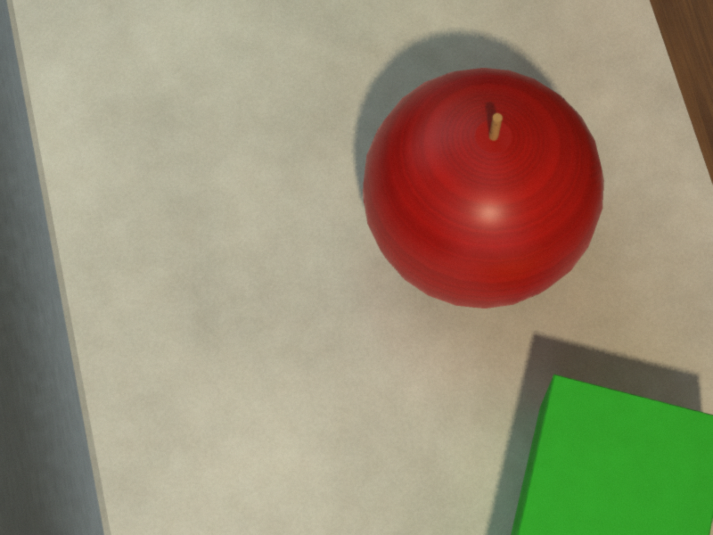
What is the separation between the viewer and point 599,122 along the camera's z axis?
0.472 metres

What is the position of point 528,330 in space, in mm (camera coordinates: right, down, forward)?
(50, 18, 444)

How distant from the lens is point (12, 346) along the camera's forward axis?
140.7cm

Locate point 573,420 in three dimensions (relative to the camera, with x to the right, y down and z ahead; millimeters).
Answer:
(58, 41, 403)

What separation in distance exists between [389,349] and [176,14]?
0.131 meters

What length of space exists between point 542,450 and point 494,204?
0.066 meters

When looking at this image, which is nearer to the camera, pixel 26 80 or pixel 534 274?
pixel 534 274

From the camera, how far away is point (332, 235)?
1.493 ft

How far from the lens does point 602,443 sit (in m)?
0.401

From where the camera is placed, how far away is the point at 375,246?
1.489 feet

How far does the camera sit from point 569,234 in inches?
15.97

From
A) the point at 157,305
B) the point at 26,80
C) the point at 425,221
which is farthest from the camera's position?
the point at 26,80

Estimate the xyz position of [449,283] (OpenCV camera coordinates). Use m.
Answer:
(0.025, 0.004, 0.410)

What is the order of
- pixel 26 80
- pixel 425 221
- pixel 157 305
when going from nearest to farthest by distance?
pixel 425 221
pixel 157 305
pixel 26 80

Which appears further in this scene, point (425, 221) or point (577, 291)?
point (577, 291)

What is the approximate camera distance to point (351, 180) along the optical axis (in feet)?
1.517

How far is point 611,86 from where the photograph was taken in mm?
477

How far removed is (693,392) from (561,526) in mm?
71

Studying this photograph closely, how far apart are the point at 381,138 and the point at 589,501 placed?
112mm

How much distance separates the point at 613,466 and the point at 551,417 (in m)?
0.021

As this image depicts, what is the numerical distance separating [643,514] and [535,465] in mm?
30

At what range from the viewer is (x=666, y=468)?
1.306 ft
